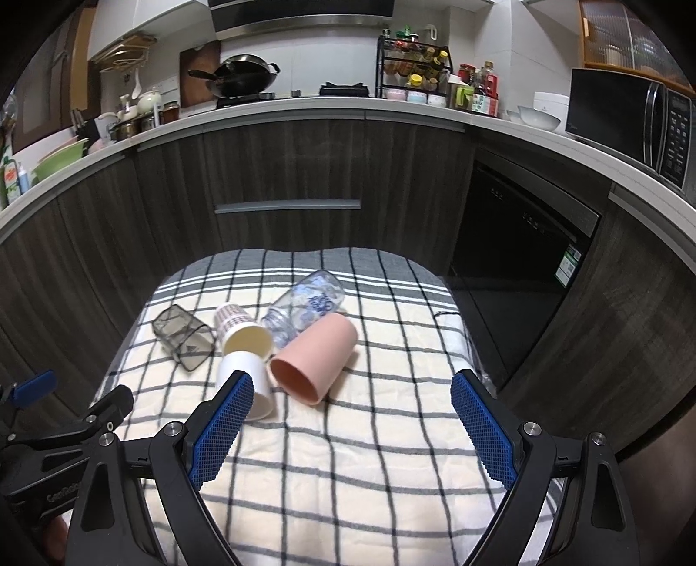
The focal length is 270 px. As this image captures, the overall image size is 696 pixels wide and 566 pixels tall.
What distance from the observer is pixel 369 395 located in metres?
0.318

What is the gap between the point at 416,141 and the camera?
791mm

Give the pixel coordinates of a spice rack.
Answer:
(413, 65)

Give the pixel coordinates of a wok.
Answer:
[244,79]

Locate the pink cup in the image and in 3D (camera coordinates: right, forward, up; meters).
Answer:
(313,359), at (-0.042, 0.280, -0.064)

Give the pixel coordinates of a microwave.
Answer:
[631,118]

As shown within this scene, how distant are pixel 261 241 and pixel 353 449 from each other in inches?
37.86

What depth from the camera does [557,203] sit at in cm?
42.3

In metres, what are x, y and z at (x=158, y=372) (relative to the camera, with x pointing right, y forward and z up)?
(-0.289, 0.312, -0.109)

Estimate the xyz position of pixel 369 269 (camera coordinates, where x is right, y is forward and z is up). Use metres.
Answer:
(0.033, 0.524, 0.059)

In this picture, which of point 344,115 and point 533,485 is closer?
point 533,485

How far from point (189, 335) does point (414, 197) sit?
86.7cm

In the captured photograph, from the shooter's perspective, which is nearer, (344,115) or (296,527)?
(296,527)

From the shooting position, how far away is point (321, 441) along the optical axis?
10.58 inches

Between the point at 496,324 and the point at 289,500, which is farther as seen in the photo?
the point at 496,324

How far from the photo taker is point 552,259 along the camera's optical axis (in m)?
0.462

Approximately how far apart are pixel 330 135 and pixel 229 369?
2.671 feet

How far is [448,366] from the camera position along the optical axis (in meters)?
0.353

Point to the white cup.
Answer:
(246, 362)

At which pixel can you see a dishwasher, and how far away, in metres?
(522,244), 0.576 metres

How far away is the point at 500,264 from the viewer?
70.1 cm

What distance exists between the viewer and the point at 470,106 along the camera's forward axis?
0.751 meters

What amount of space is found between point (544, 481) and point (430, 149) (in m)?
0.980
